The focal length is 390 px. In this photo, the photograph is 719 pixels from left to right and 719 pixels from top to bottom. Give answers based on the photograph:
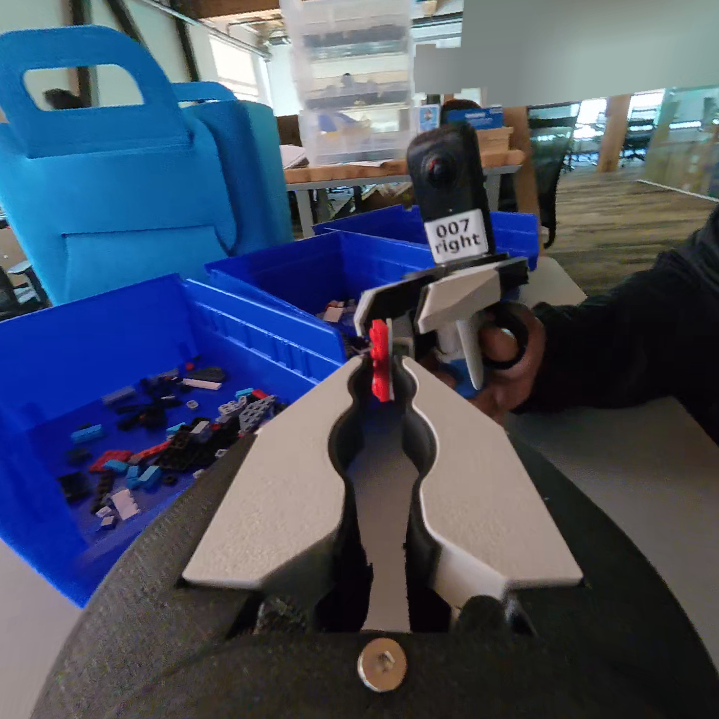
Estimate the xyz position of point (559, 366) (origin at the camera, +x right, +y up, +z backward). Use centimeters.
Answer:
(17.0, -0.7, -32.4)

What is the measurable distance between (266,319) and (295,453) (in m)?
0.285

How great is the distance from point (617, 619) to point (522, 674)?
0.78 inches

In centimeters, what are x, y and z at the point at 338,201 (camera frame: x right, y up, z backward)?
(-20.7, 166.0, -443.4)

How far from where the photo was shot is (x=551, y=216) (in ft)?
6.662

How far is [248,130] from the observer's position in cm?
50.1

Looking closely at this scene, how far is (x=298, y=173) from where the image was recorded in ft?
5.121

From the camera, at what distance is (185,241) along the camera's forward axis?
531mm

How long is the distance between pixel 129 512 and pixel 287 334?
177mm

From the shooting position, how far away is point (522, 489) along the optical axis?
76 millimetres

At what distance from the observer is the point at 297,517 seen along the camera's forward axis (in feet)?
0.237

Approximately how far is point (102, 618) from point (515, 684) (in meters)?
0.059

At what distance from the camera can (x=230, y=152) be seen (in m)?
0.499

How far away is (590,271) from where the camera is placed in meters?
2.952

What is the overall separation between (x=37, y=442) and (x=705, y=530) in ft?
1.785

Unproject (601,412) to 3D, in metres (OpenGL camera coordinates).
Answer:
(0.217, -0.048, -0.338)

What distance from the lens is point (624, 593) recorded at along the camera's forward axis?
56 millimetres

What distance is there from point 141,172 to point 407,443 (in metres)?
0.520
